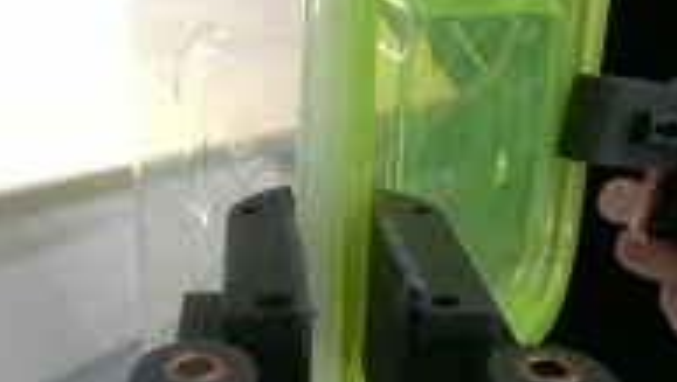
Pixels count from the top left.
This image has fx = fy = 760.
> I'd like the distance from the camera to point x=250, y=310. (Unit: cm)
8 centimetres
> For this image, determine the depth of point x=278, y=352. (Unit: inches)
3 inches
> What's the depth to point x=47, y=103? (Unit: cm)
46 centimetres
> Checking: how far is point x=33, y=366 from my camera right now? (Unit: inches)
14 inches
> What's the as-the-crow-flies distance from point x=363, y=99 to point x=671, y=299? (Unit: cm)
22 centimetres
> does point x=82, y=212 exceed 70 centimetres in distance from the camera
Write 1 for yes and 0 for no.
0
